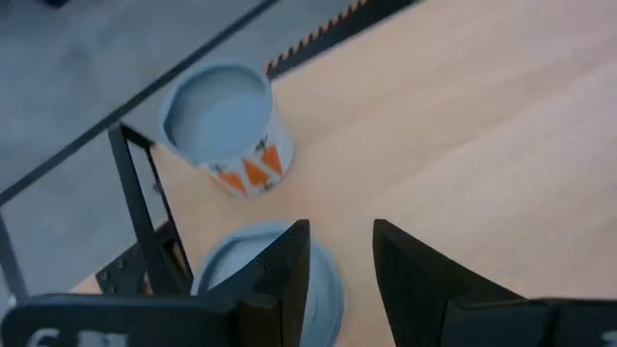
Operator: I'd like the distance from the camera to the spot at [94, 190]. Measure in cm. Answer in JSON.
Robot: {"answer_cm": 140.1}
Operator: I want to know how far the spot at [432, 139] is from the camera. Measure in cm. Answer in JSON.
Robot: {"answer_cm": 20.2}
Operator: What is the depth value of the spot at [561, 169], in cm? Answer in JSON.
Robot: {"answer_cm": 18.2}
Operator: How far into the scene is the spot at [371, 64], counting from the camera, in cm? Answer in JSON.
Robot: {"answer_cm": 23.1}
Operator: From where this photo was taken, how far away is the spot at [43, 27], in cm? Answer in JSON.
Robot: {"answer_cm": 190.7}
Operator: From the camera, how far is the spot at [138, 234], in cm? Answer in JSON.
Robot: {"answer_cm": 17.7}
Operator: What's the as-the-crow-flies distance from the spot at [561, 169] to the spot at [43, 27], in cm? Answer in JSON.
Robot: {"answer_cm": 265.4}
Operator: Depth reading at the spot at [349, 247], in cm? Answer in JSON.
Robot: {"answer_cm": 18.4}
